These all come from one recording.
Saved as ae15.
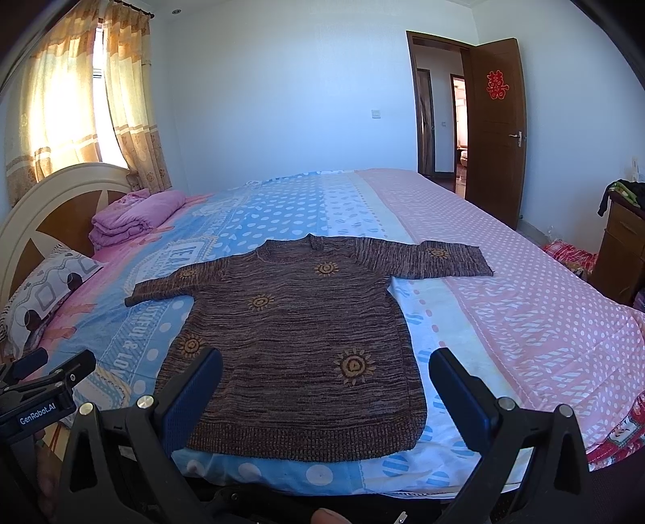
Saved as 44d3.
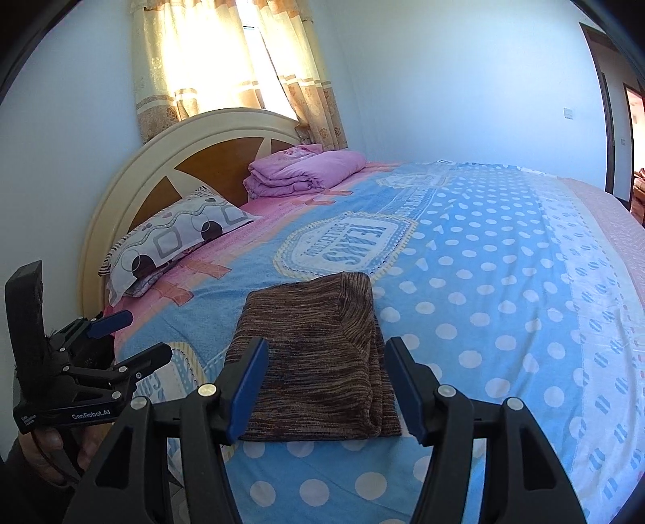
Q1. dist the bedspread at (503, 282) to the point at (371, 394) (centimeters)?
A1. 31.1

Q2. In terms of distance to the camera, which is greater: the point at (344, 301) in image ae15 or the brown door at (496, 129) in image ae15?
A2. brown door at (496, 129) in image ae15

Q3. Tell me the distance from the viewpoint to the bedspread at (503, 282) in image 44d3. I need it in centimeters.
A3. 34.5

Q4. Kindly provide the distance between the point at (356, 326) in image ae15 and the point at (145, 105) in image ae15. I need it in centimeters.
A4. 227.4

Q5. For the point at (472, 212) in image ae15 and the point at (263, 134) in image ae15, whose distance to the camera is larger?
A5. point at (263, 134) in image ae15

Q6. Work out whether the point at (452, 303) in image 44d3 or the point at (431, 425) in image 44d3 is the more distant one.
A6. point at (452, 303) in image 44d3

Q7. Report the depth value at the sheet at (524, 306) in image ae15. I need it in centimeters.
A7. 34.5

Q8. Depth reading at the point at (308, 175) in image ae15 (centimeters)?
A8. 153.6

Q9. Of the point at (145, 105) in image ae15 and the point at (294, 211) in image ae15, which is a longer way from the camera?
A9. point at (145, 105) in image ae15

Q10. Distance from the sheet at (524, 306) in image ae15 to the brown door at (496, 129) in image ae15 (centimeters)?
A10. 252.8

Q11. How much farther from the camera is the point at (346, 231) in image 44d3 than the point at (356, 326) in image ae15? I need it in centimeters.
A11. 25.3

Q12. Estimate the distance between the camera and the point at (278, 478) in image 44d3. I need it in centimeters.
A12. 18.8

